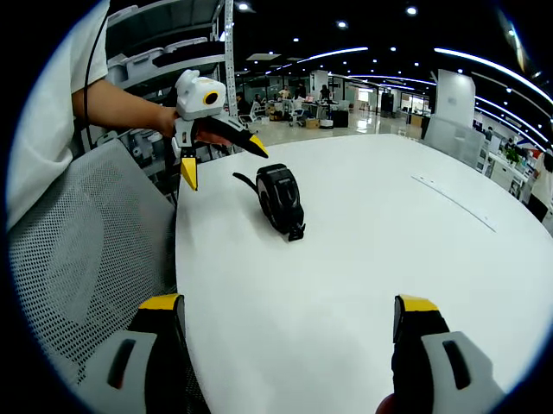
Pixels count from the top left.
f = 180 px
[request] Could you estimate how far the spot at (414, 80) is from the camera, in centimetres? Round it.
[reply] 366 cm
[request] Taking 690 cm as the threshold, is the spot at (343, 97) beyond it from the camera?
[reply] nope
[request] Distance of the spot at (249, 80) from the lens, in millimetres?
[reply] 4641 mm
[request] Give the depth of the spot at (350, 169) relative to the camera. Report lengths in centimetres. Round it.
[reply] 45 cm
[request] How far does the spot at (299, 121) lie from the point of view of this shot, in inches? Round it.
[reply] 173 in
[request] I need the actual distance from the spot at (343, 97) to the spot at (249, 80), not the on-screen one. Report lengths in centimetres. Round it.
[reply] 305 cm
